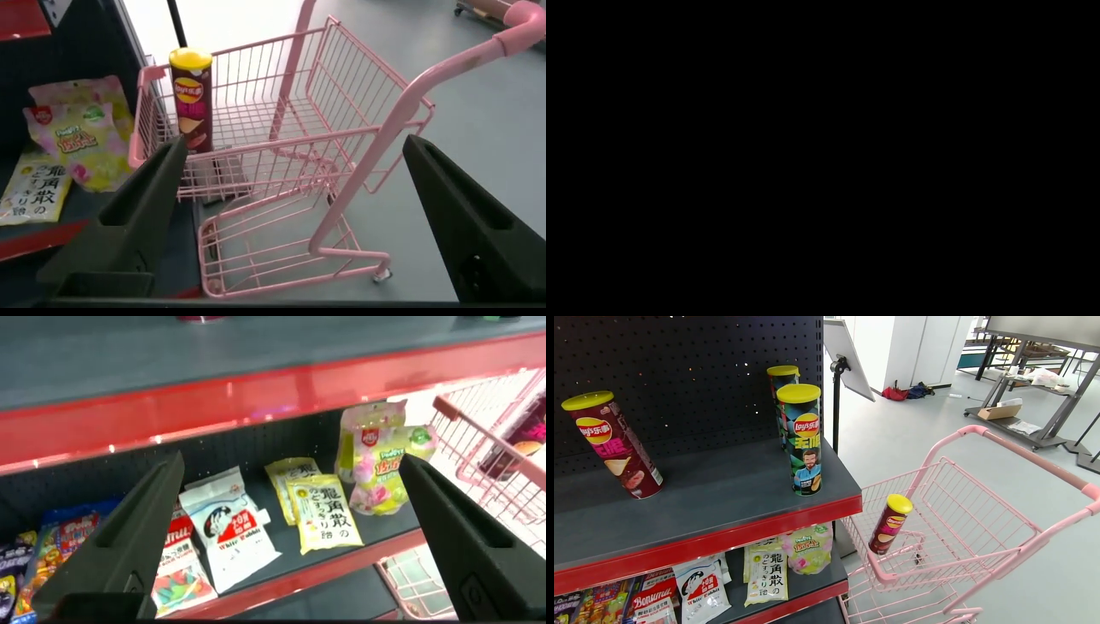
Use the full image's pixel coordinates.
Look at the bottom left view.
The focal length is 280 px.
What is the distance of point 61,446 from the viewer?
0.206 m

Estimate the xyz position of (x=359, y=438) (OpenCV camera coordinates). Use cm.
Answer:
(17.1, -7.5, 54.9)

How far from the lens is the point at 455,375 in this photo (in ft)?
0.959

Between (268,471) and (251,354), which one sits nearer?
(251,354)

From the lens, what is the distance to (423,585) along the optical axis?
0.946m

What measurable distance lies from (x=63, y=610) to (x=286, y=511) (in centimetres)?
57.7

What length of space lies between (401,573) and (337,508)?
1.714ft

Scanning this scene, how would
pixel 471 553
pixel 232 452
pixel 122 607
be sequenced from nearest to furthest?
pixel 122 607 < pixel 471 553 < pixel 232 452

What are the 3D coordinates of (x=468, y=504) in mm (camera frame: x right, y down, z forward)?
(67, 10, 95)

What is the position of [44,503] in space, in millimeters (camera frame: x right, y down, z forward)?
(-481, 57, 588)

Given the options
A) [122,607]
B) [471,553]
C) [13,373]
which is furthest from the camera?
[13,373]

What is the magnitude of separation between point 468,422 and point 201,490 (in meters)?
0.563

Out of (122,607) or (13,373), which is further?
(13,373)

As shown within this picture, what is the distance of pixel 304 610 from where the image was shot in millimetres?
873

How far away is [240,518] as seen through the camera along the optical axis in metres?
0.575

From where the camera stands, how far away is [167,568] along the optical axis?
51.7 cm

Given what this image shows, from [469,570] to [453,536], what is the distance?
12 millimetres

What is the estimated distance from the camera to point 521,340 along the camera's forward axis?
0.998ft

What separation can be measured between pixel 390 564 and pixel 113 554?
105.4 centimetres

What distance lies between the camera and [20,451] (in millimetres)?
199

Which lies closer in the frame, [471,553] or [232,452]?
[471,553]

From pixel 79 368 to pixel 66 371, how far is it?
1.0cm

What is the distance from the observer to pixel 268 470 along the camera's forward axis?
714 mm
